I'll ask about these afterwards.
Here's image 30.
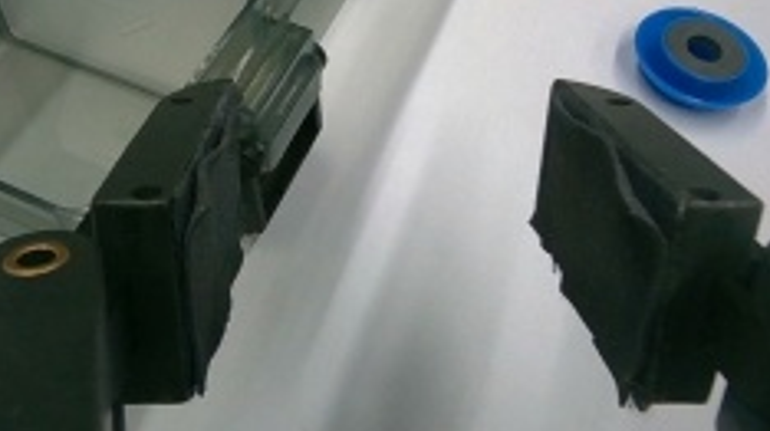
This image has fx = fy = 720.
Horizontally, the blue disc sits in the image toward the right.
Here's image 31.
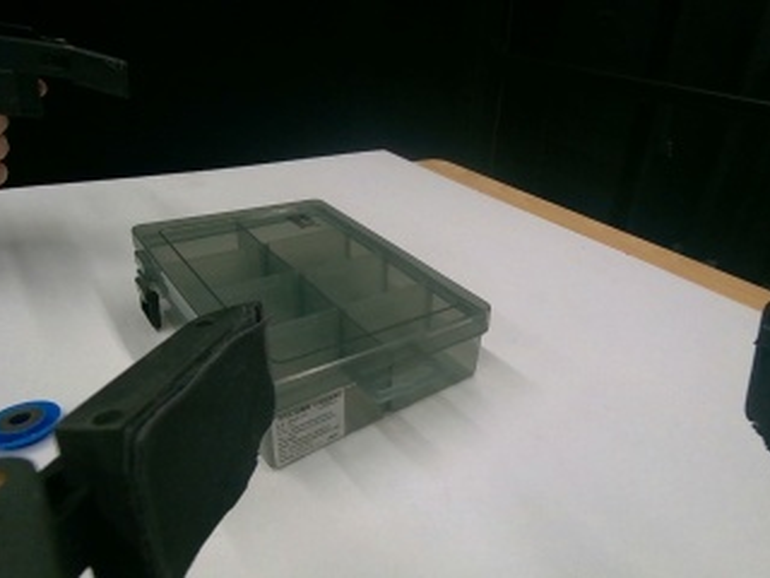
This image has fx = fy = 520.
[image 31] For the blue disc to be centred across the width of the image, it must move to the right.
